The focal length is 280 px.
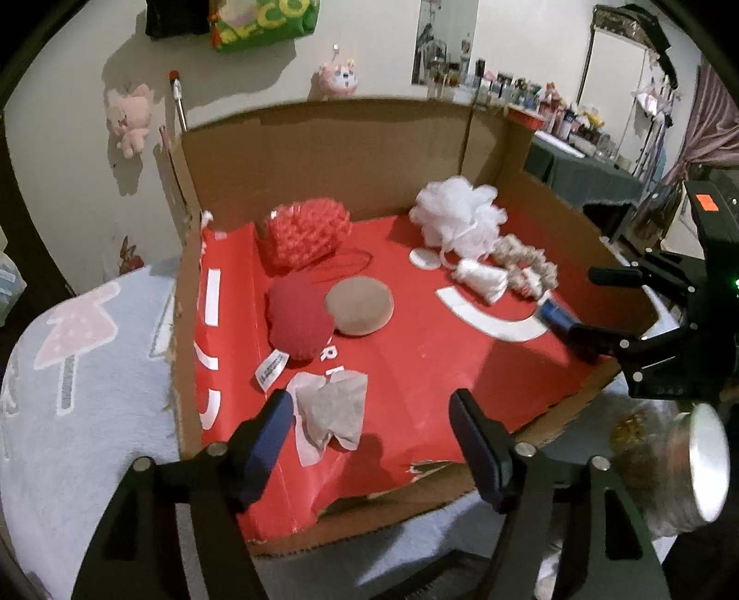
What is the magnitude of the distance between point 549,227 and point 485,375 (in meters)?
0.203

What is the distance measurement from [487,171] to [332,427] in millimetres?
330

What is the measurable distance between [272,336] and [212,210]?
0.143 metres

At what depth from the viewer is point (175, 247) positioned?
1.009m

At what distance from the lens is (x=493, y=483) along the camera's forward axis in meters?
0.064

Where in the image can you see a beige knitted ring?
(522,266)

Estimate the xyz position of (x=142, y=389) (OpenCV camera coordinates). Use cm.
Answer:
(-17.8, 5.4, 16.3)

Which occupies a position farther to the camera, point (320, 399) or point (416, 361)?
point (416, 361)

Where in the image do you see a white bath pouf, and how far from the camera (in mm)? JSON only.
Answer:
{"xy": [455, 215], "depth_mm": 237}

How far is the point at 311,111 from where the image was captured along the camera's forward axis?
0.186 metres

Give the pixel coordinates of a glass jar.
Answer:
(670, 443)

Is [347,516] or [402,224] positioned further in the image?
[402,224]

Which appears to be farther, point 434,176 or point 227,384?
point 434,176

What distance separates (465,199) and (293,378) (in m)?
0.214

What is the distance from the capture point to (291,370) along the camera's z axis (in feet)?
0.607

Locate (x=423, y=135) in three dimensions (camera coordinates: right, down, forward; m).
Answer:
(0.054, -0.187, 0.238)

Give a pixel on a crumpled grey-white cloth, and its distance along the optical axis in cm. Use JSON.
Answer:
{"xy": [330, 411], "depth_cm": 15.2}

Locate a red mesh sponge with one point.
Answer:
(303, 231)

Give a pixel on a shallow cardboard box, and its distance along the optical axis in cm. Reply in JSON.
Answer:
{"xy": [324, 153], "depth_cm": 22.2}

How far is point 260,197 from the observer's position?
0.754 feet

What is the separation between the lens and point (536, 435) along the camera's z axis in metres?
0.136

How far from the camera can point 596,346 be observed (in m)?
0.158

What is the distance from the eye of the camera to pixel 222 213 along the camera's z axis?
22.4cm
